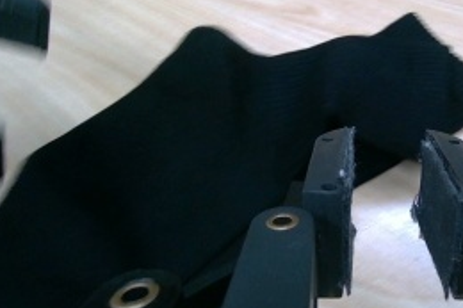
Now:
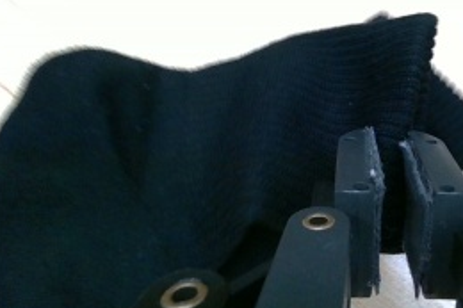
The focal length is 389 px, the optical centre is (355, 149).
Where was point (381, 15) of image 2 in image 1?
[409, 13]
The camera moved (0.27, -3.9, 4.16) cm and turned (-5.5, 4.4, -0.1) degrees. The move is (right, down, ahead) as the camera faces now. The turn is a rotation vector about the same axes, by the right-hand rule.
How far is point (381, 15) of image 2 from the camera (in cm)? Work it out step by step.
Same point in image 1: (409, 13)
Lens distortion: small
Without the rotation = (409, 13) rotated by (5.5, -4.4, 0.1) degrees = (381, -29)
Disparity in y = -29 - 15 = -44 px
Pixels from centre = -29 - 149 = -178 px
Depth = (focal length × move down - pixels from centre × move ahead) / disparity = (389 × (-3.9) - (-178) × 4.16) / (-44) = (-1517.1 - (-740.48)) / (-44) = -776.62 / (-44) = 17.7 cm
